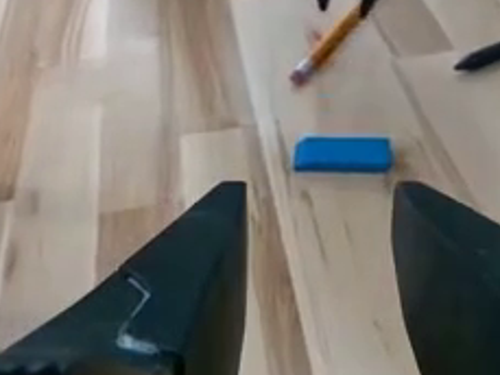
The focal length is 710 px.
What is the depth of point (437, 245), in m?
0.08
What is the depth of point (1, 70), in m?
0.47
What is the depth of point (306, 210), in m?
0.35
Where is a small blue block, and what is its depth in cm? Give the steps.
Location: (324, 153)
Endpoints: (295, 154), (391, 154)
Size in pixels = 391 - 295 = 96 px
Actual size ~ 5.1 cm
Depth = focal length * actual size / size in pixels = 710 * 5.1 / 96 = 37.7 cm
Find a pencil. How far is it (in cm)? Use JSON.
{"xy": [330, 44], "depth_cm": 45.7}
